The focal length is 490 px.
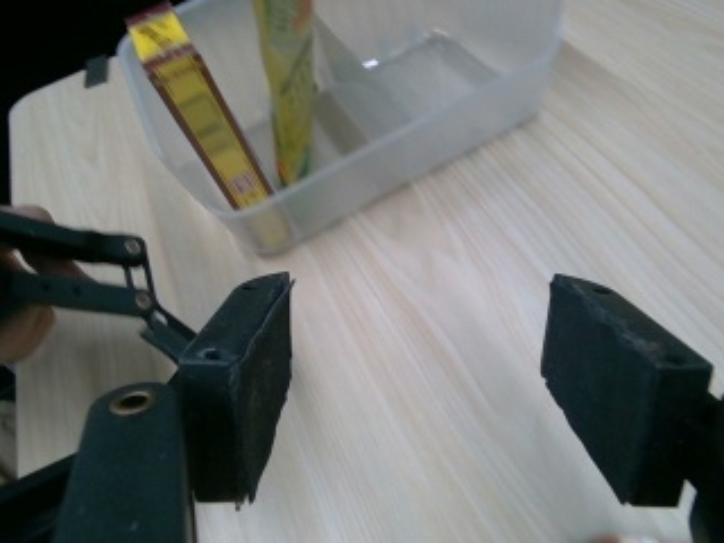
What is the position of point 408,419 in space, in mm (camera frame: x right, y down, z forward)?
(22, 70, 230)

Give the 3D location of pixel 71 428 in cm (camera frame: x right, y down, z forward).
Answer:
(-15.6, 8.5, 26.4)

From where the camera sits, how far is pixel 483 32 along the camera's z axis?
0.352m

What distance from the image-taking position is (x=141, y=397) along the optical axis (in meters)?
0.068

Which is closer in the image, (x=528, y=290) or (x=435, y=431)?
(x=435, y=431)

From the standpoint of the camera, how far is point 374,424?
23.2 centimetres

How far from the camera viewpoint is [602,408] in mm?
80

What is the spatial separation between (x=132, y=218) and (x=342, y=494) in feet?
0.791

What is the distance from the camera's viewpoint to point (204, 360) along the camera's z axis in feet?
0.224

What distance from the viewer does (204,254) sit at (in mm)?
313

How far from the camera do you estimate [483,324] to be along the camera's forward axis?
24.8cm

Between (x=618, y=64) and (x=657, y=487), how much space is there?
0.340 meters

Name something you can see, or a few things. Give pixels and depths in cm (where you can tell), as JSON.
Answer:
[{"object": "yellow spouted pouch", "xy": [288, 87], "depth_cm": 23.5}, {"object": "clear plastic bin", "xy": [424, 125]}, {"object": "small yellow box", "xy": [202, 111], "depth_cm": 22.2}]

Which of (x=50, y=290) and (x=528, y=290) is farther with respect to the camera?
(x=528, y=290)

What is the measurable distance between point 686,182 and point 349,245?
0.193 metres

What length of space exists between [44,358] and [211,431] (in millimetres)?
282

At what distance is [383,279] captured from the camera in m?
0.275

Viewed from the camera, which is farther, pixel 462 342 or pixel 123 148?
pixel 123 148
